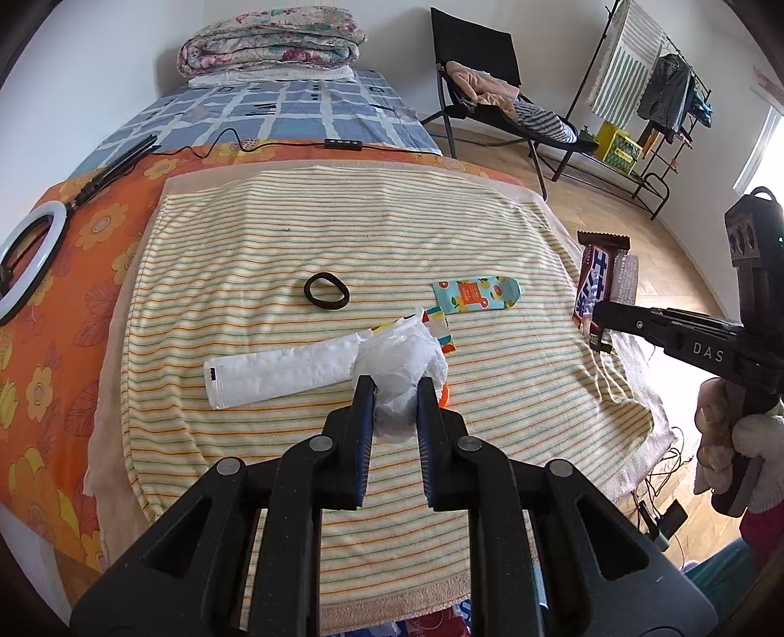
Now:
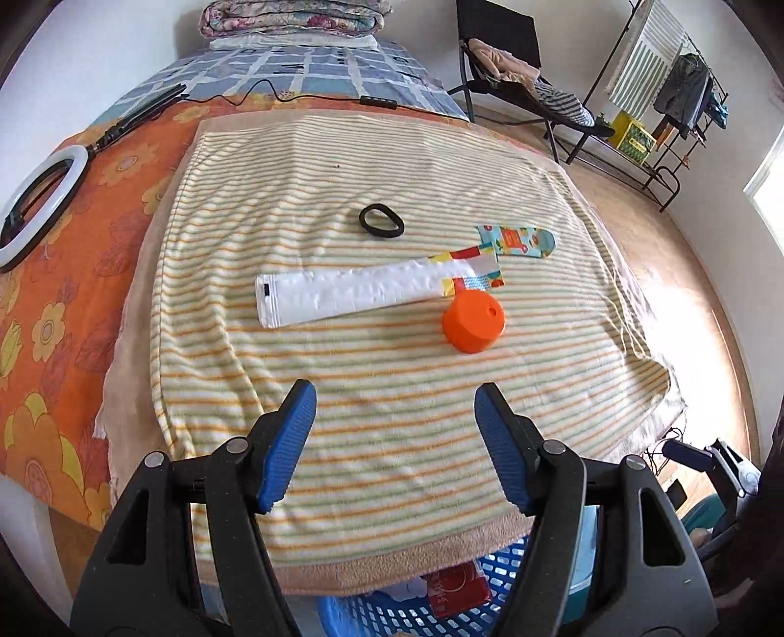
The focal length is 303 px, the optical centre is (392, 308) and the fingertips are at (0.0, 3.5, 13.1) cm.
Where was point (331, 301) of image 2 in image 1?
[271, 385]
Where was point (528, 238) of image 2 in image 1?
[489, 290]
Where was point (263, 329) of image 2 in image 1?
[213, 409]
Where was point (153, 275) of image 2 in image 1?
[120, 352]
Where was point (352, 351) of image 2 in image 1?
[293, 431]
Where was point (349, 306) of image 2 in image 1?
[287, 388]
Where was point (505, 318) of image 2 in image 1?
[454, 386]
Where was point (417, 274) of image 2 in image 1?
[357, 349]
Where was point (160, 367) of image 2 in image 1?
[130, 442]
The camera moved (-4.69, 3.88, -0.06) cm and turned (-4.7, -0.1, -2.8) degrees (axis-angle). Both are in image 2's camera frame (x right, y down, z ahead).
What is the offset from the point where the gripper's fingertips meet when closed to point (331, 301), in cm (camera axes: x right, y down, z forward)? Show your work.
In image 1: (271, 385)
Lens distortion: too large to triangulate
Depth by eye ≈ 20.6 cm
Right of the camera = (x − centre x) × depth ÷ focal length = (331 − 392) × 20.6 ÷ 303 = -4.1 cm
Down from the camera = (y − centre y) × depth ÷ focal length = (301 − 308) × 20.6 ÷ 303 = -0.5 cm
From the fingertips = (right, down, depth) − fingertips = (-4.1, -0.5, 20.6) − (0.0, 3.5, 13.1) = (-4.1, -4.0, 7.5) cm
Between the fingers? no
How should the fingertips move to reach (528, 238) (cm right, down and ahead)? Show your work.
In image 1: (489, 290)
Lens distortion: too large to triangulate
Depth by eye ≈ 30.7 cm
Right of the camera ≈ 15.1 cm
Down from the camera ≈ -7.8 cm
From the fingertips = (right, down, depth) − fingertips = (15.1, -7.8, 30.7) − (0.0, 3.5, 13.1) = (15.1, -11.3, 17.6) cm
Between the fingers? no
